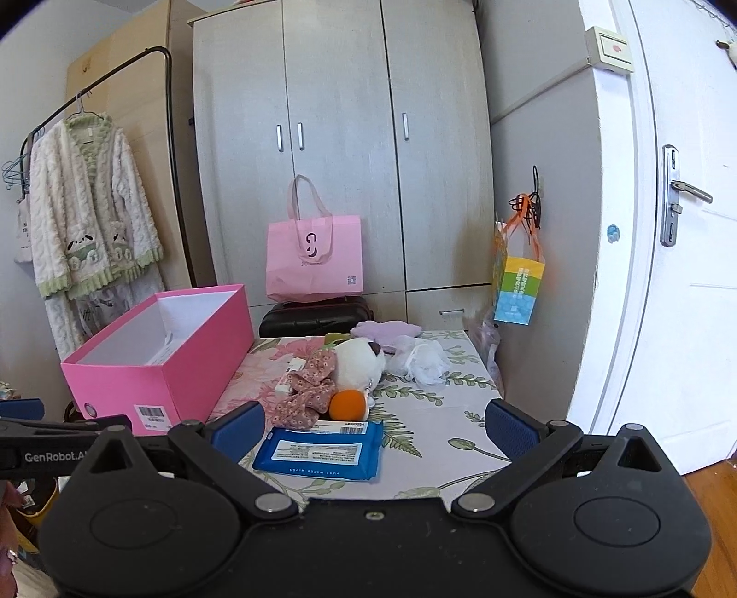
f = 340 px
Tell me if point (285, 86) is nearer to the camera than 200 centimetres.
Yes

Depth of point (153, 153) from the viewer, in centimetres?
Around 105.9 centimetres.

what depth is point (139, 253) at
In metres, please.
The camera is 1.061 metres from point (139, 253).

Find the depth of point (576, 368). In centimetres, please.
Depth: 68.4 centimetres.

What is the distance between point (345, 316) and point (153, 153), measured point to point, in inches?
41.6 inches or so.

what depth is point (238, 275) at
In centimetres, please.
119.2 centimetres.

